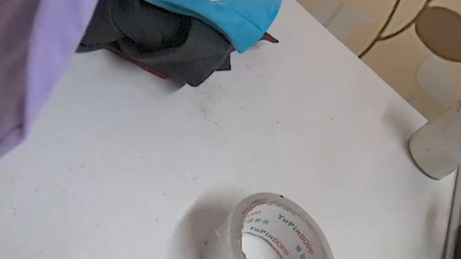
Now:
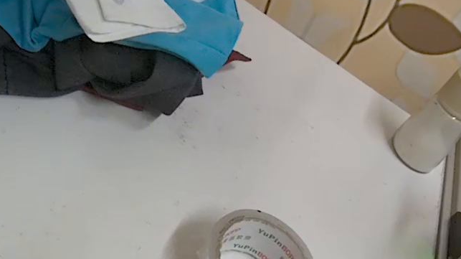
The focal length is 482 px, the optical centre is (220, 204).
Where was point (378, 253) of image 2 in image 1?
[388, 253]
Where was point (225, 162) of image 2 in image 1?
[245, 142]
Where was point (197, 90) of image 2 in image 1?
[226, 64]
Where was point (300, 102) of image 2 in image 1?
[322, 92]
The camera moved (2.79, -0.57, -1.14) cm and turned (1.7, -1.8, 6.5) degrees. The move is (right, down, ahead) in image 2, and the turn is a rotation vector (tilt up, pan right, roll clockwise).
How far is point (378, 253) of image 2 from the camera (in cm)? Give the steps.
In image 1: (388, 253)
Lens distortion: small
With the camera's turn undone = (388, 253) rotated by (-1.7, 1.8, -6.5) degrees = (411, 248)
Shift in x = 411 − 378 = 33 px
Pixels from centre = 411 − 220 = 191 px
Depth = (focal length × move right − pixels from centre × move ahead) / shift = (482 × 2.79 − 191 × (-1.14)) / 33 = (1344.78 − (-217.74)) / 33 = 1562.52 / 33 = 47.3 cm
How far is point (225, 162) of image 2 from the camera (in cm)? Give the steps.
In image 1: (245, 142)
Lens distortion: small, but non-square pixels can throw off triangulation
Depth ≈ 47.1 cm
